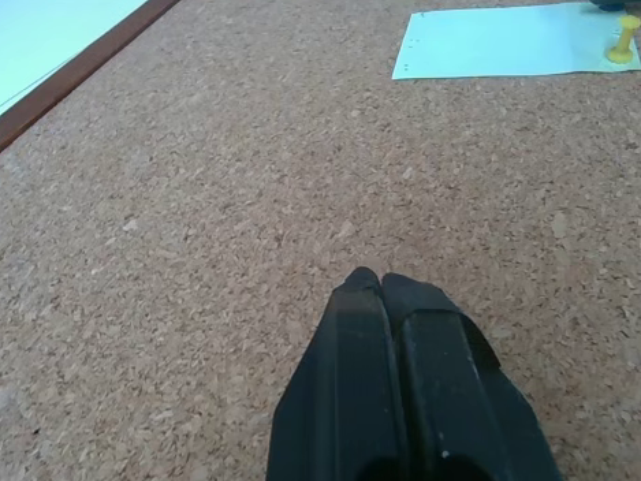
[request] Camera-to-pixel (x=390, y=287) range?
[reply] 3.9 in.
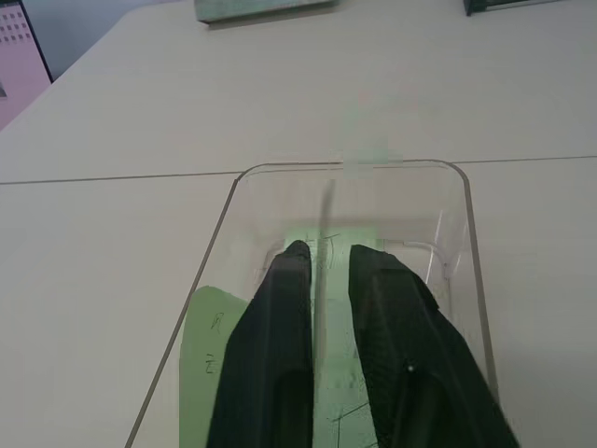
[request] Camera-to-pixel (x=266, y=278) range?
[reply] 3.0 in.
